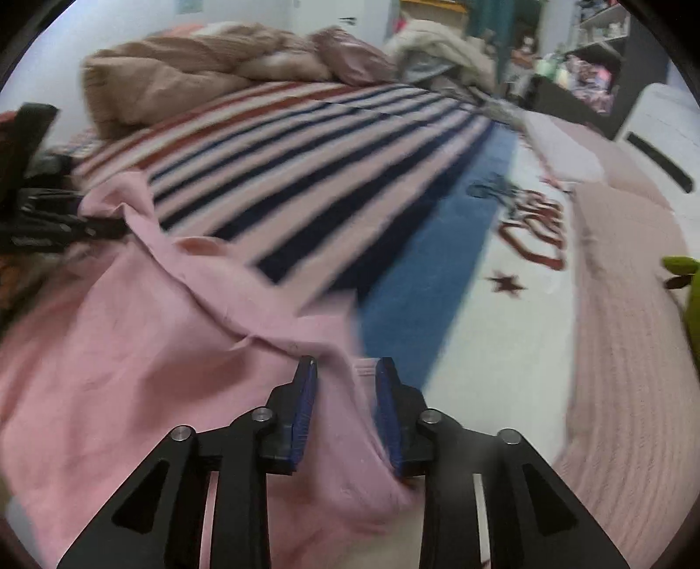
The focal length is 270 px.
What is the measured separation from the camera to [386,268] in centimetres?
21.5

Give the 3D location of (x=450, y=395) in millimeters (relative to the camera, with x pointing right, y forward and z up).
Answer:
(68, 156, -63)

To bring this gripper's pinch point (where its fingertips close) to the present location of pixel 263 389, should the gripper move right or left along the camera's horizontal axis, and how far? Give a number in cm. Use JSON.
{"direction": "left", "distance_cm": 4.4}

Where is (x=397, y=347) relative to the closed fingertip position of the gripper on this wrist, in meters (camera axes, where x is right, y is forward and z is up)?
(0.034, 0.045, 0.004)

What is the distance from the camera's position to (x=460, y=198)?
0.973 ft

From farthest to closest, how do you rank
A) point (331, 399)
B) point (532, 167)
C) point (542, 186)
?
1. point (532, 167)
2. point (542, 186)
3. point (331, 399)

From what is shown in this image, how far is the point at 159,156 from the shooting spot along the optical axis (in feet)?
1.073

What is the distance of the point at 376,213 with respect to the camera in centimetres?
25.9

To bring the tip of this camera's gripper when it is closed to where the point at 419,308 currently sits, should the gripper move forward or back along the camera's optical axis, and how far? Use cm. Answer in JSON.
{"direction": "forward", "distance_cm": 6.5}

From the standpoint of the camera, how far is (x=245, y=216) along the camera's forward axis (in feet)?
0.792

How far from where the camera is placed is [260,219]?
0.788 ft

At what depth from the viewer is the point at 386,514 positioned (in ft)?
0.303

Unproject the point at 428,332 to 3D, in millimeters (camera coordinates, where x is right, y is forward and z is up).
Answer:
(59, 183, -24)

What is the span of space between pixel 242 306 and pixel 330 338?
6.1 cm

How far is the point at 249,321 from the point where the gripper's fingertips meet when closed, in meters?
0.067

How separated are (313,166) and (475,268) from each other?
226 millimetres

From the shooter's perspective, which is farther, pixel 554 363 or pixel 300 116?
pixel 300 116

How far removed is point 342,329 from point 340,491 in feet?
0.316

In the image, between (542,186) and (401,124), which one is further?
(401,124)

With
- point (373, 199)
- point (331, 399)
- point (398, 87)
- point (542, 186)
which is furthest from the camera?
point (398, 87)

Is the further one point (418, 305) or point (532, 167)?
point (532, 167)

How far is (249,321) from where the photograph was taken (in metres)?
0.154

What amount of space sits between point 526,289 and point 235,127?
514 mm

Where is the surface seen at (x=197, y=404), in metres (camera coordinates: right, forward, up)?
(-0.078, 0.120, -0.057)

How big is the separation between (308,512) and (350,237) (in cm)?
20.8

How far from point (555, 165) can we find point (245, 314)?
670 mm

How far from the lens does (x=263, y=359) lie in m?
0.143
